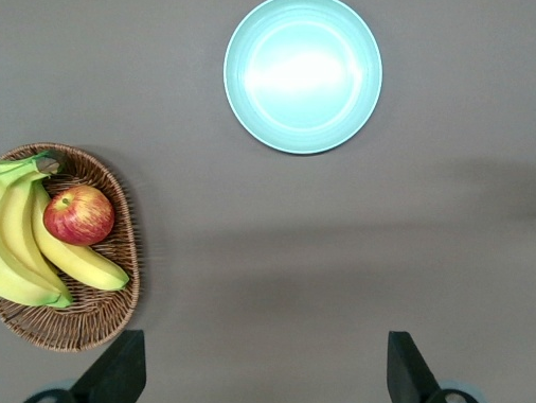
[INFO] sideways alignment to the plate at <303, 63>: 2.2 cm to the right.
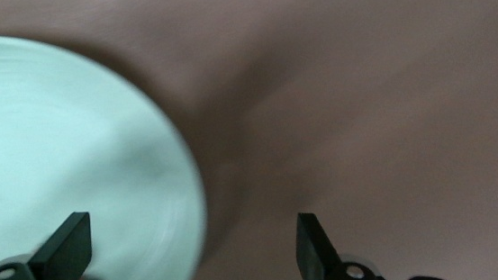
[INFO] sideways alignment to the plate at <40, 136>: 8.7 cm to the left.
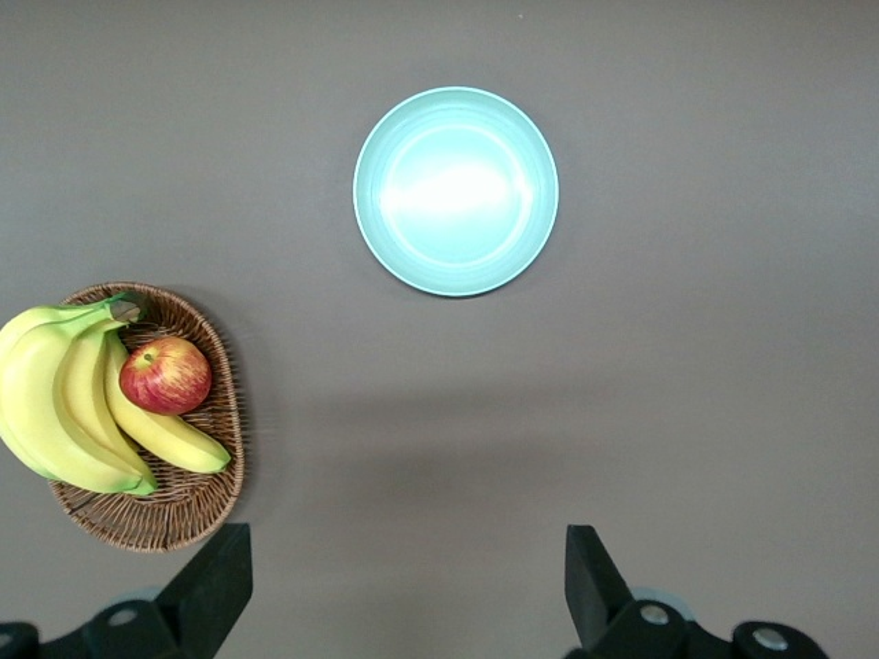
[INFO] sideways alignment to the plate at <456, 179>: 2.2 cm to the right.
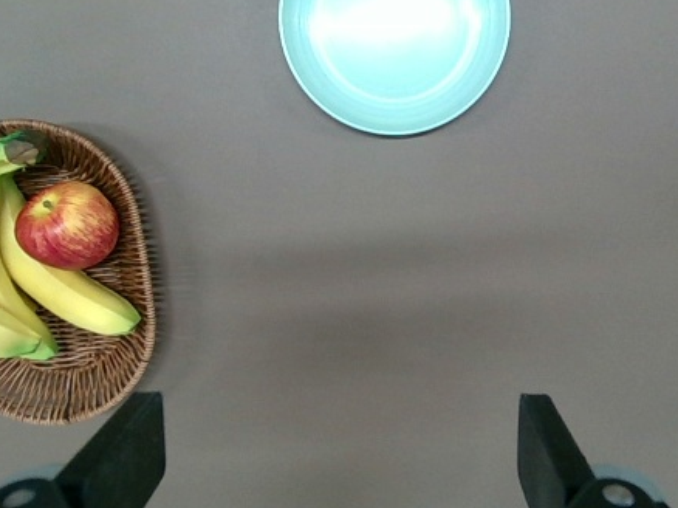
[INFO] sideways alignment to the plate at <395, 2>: 2.2 cm to the right.
